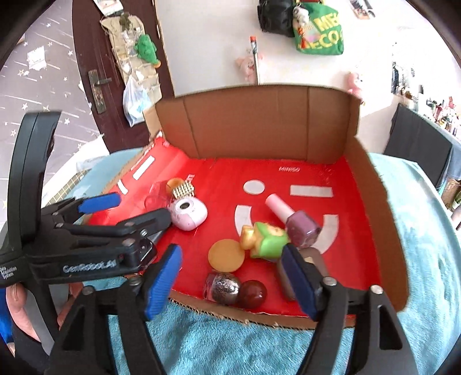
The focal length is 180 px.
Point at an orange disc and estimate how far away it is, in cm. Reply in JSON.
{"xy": [226, 255], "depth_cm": 17.4}
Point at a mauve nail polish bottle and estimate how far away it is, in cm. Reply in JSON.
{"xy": [294, 221], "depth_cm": 17.4}
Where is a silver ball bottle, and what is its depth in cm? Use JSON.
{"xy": [223, 287], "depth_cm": 14.2}
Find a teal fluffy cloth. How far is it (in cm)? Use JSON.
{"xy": [216, 340], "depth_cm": 12.8}
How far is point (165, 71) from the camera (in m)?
1.05
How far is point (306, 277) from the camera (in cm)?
7.5
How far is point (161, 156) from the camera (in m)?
0.32
